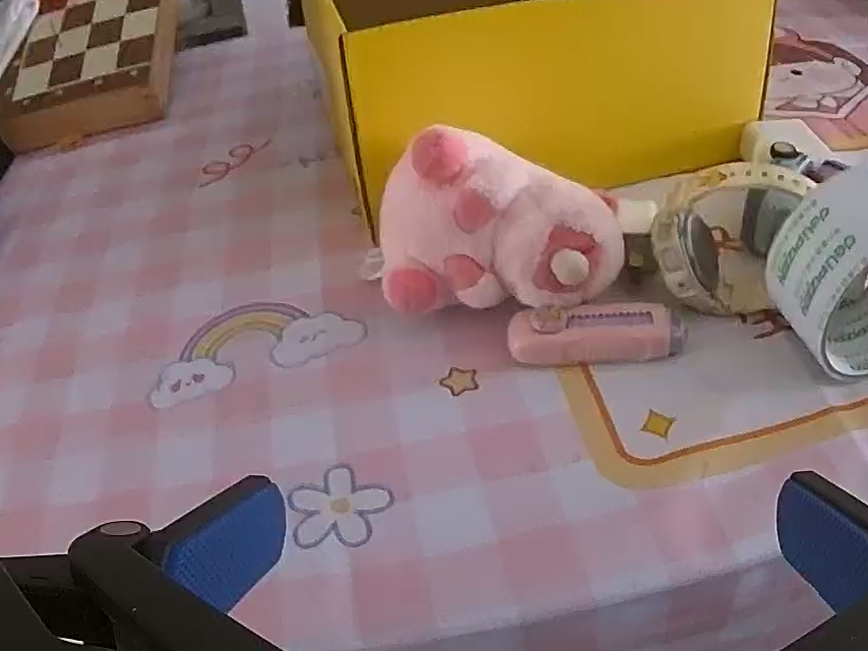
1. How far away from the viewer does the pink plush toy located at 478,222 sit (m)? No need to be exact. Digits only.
0.31
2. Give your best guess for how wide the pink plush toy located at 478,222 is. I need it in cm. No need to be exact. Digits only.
6
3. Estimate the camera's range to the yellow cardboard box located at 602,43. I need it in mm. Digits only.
360
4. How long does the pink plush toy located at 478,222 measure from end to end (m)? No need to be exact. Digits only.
0.10
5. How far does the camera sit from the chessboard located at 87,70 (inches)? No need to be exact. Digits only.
19
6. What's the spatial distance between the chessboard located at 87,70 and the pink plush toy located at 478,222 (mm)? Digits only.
389
